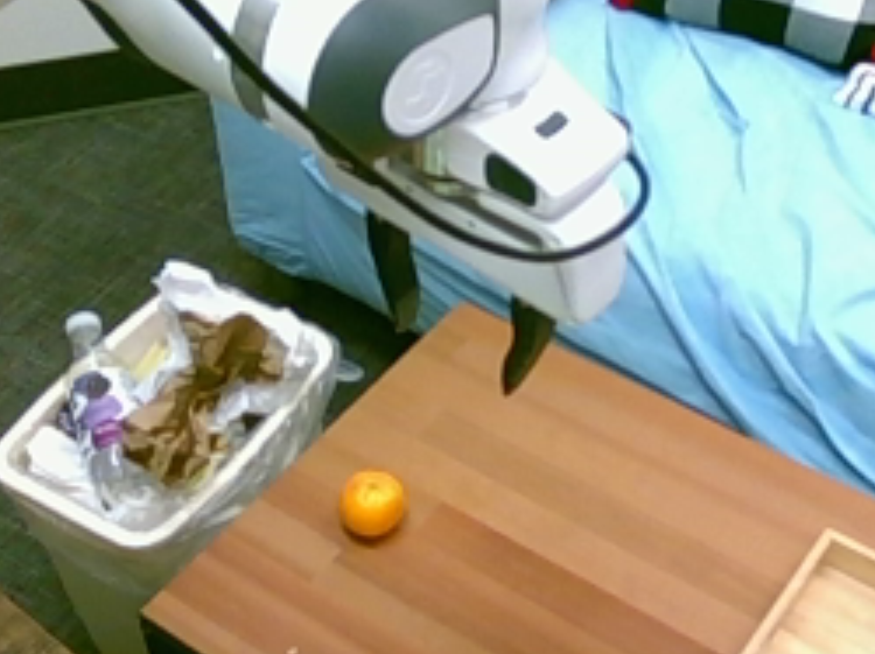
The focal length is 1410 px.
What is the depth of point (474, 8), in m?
0.608
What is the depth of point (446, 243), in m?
0.799
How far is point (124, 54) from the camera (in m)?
0.660
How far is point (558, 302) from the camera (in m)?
0.764
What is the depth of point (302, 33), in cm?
59.4
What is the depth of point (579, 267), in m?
0.727
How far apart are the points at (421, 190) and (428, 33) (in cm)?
19.7
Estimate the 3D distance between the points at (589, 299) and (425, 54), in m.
0.197
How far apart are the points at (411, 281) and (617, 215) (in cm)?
17.8
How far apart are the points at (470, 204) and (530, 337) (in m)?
0.091
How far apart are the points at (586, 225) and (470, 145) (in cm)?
7.3
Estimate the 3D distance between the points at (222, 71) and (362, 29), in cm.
7.6
